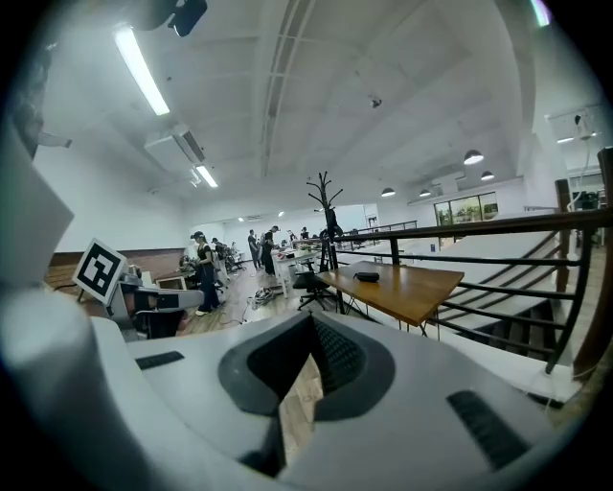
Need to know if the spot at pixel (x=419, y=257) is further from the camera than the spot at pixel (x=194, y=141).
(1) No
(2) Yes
(1)

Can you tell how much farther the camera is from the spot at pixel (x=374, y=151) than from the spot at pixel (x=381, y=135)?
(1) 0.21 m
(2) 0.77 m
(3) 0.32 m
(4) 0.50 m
(2)

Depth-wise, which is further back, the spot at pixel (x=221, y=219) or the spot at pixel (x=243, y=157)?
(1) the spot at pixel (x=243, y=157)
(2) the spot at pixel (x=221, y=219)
(2)

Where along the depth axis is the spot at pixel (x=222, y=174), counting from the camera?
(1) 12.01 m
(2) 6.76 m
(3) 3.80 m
(3)

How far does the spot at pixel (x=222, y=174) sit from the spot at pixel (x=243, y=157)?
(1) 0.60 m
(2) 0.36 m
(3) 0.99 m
(3)

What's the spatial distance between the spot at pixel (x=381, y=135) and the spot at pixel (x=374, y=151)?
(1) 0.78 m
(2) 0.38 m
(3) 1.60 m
(1)

